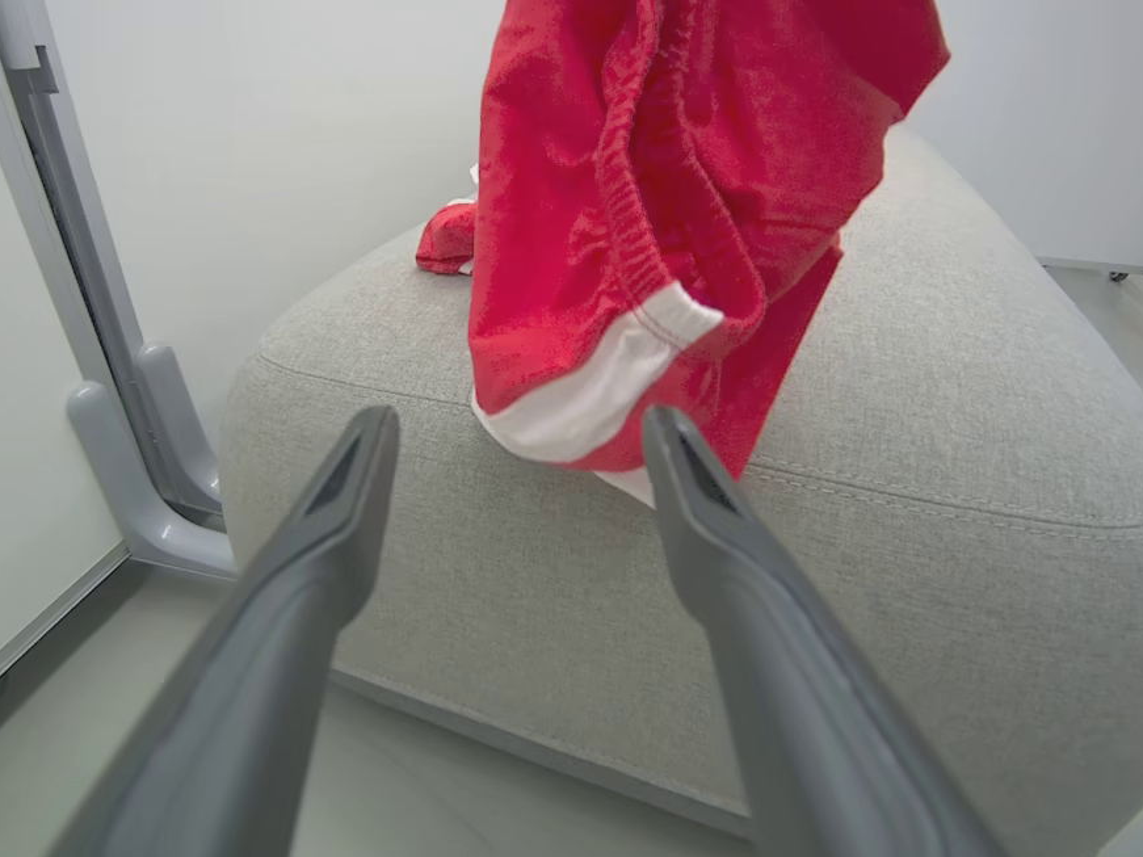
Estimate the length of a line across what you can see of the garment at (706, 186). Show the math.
Real size ≈ 12.4 cm
Edge pixels: (481, 111), (837, 230)
Apparent size = √((837 − 481)² + (230 − 111)²) = 375 px
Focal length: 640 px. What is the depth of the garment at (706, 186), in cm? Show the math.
Depth = focal length × real size ÷ apparent size = 640 × 12.4 ÷ 375 = 21.2 cm
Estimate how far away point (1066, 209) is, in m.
1.173
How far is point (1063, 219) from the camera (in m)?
1.183
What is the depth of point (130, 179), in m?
0.553
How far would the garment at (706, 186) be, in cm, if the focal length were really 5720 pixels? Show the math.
Depth = focal length × real size ÷ apparent size = 5720 × 12.4 ÷ 375 = 189.1 cm
